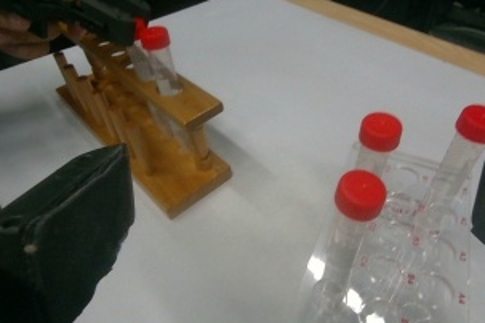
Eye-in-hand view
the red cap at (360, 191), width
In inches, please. Approx. 0.8 inches
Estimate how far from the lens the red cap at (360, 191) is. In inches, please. Approx. 5.8 inches
